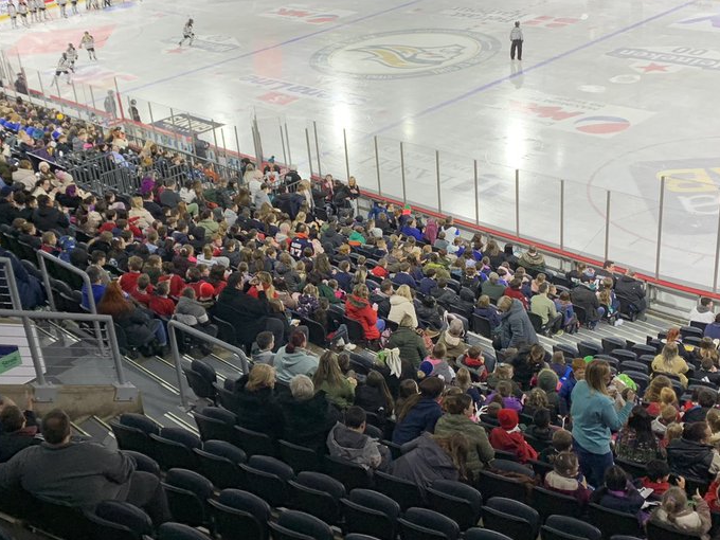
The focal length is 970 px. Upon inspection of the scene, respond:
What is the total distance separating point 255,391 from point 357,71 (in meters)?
22.5

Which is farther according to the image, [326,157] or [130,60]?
[130,60]

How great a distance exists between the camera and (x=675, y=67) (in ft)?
88.5

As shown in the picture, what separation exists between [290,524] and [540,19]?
98.8 feet

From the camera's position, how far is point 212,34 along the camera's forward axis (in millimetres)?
35469

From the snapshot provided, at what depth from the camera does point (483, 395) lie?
956 centimetres

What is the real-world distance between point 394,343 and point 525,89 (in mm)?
17524

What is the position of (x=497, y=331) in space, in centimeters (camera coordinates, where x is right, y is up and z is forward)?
(172, -78, 1221)

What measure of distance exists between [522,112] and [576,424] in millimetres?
17188

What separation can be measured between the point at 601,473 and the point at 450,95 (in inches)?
754

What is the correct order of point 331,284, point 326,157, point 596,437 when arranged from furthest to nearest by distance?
1. point 326,157
2. point 331,284
3. point 596,437

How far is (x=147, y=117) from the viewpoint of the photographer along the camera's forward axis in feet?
87.3

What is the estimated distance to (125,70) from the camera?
31.2 m

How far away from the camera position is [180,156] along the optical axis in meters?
20.9

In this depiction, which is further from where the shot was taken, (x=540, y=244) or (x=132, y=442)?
(x=540, y=244)

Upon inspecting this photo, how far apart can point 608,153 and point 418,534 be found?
16.3 metres

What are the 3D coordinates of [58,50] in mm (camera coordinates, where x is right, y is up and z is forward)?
(-10987, 8010, 34679)

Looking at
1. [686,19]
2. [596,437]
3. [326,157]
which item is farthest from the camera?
[686,19]

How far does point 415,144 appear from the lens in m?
22.6

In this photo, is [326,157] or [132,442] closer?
[132,442]

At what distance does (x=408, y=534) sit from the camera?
6.24 metres

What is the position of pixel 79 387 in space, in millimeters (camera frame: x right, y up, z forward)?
(-2419, -1010, 8259)

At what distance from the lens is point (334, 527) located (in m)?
6.80
